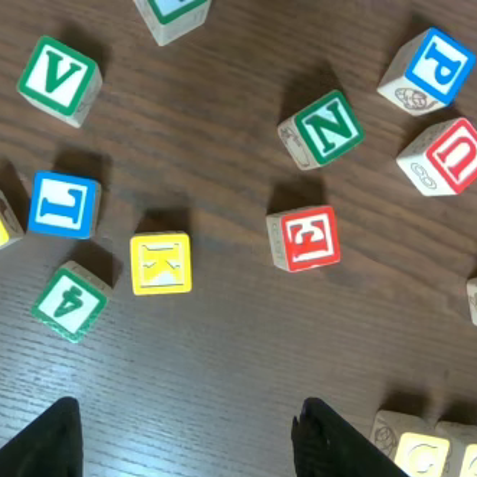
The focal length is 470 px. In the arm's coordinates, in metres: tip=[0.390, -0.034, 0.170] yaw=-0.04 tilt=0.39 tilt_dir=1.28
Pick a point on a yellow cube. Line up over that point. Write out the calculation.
Yellow cube: at (160, 250)
Going straight down, the gripper lands at: (152, 294)
Offset right in the image ≈ 0.004 m
Offset up in the image ≈ 0.028 m
Image right, in the arm's axes = (cos(yaw), sin(yaw)) = (cos(-0.04), sin(-0.04)) = (0.999, -0.040)
Image up, in the arm's axes = (-sin(yaw), cos(yaw)) = (0.040, 0.999)
Move = offset right × image right + offset up × image up = 0.004 × (0.999, -0.040) + 0.028 × (0.040, 0.999) = (0.005, 0.028) m
Target = tip + move = (0.390, -0.034) + (0.005, 0.028) = (0.395, -0.006) m
Distance to move = √(0.005² + 0.028²) = 0.028 m
Lined up before the move (within 0.02 m)? 0.028 ≥ 0.02, so no
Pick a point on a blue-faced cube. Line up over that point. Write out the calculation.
Blue-faced cube: at (433, 64)
Going straight down, the gripper lands at: (152, 294)
Offset right in the image ≈ 0.143 m
Offset up in the image ≈ 0.125 m
Image right, in the arm's axes = (cos(yaw), sin(yaw)) = (cos(-0.04), sin(-0.04)) = (0.999, -0.040)
Image up, in the arm's axes = (-sin(yaw), cos(yaw)) = (0.040, 0.999)
Move = offset right × image right + offset up × image up = 0.143 × (0.999, -0.040) + 0.125 × (0.040, 0.999) = (0.148, 0.119) m
Target = tip + move = (0.390, -0.034) + (0.148, 0.119) = (0.538, 0.085) m
Distance to move = √(0.148² + 0.119²) = 0.190 m
Lined up before the move (within 0.02 m)? 0.190 ≥ 0.02, so no
